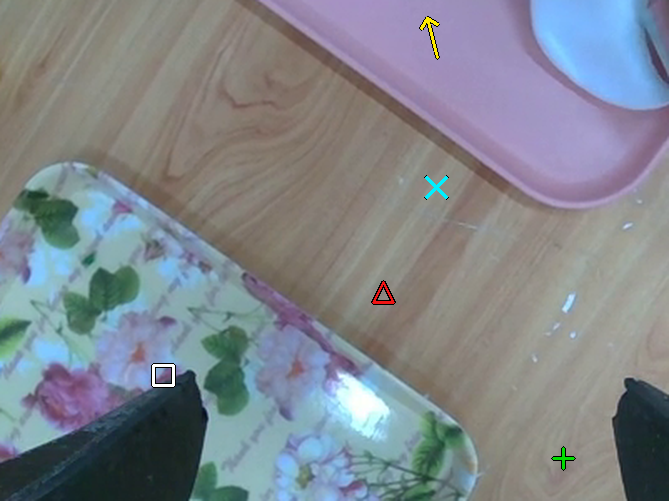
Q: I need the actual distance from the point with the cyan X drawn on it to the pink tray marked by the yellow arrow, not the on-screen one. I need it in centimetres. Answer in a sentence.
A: The point with the cyan X drawn on it and the pink tray marked by the yellow arrow sit about 6.5 centimeters from each other.
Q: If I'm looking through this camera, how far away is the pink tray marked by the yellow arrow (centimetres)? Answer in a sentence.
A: Along the camera's viewing axis, the pink tray marked by the yellow arrow is 28.5 centimeters out.
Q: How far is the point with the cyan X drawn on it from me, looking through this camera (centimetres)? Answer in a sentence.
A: The point with the cyan X drawn on it is at a depth of 28.9 centimeters.
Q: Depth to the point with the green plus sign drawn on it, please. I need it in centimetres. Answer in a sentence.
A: As far as I can tell, the point with the green plus sign drawn on it is 28.5 centimeters from the camera.
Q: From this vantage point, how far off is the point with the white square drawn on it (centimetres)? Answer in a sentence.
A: In this image, the depth of the point with the white square drawn on it is roughly 30.6 centimeters.
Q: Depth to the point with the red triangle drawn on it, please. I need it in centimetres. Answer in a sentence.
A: The camera depth at the point with the red triangle drawn on it is 29.4 centimeters.
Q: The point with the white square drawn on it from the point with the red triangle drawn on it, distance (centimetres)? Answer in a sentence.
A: The real-world distance between the point with the white square drawn on it and the point with the red triangle drawn on it is approximately 9.8 centimeters.
